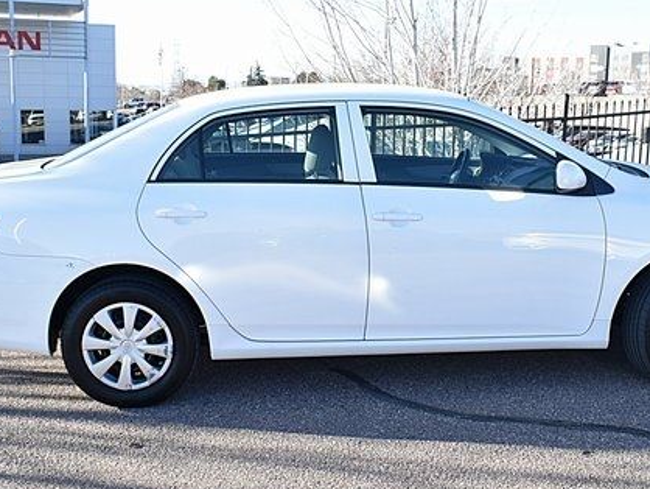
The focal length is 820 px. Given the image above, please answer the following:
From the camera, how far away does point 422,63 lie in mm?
10326

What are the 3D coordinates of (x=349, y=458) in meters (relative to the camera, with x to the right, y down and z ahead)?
(0.11, 0.98, 3.77)

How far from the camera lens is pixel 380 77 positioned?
10469 mm

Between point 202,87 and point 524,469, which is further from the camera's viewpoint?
point 202,87

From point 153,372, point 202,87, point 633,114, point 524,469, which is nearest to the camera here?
point 524,469

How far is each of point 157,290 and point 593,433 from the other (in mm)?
2296

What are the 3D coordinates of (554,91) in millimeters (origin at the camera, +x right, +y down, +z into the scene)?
(4223, -2821, 14997)

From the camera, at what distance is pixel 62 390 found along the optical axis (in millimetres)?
4643

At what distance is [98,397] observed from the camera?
14.2 feet

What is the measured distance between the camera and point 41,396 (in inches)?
179

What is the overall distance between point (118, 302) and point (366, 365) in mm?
1568

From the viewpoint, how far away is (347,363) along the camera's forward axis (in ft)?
16.5

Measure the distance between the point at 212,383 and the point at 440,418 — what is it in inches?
53.3

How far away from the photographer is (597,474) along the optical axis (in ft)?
11.7

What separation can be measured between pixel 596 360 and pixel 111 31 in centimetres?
4556

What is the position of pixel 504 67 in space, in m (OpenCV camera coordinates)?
(2.39, -2.35, 10.86)

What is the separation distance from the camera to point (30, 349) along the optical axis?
14.2 ft

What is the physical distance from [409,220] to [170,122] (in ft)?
4.52

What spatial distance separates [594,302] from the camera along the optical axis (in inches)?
174

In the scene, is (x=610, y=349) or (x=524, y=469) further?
(x=610, y=349)

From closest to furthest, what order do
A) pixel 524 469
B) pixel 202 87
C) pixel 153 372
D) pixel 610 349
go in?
pixel 524 469, pixel 153 372, pixel 610 349, pixel 202 87

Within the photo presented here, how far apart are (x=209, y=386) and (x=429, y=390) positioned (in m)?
1.25
